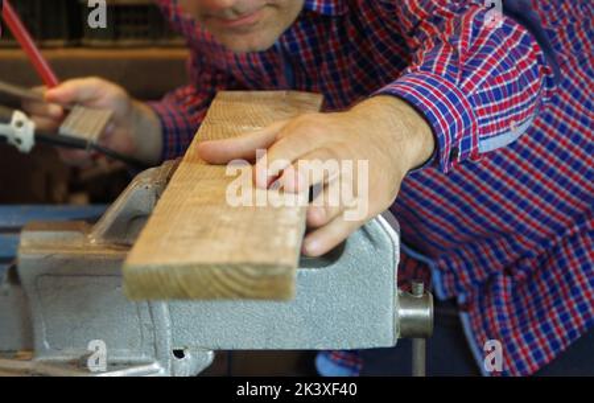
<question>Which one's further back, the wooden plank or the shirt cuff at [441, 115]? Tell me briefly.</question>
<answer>The shirt cuff, it's more distant.</answer>
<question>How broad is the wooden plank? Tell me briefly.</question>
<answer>About 89 mm.</answer>
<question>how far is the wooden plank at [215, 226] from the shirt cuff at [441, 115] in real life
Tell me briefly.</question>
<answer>It comes to 277 mm.</answer>
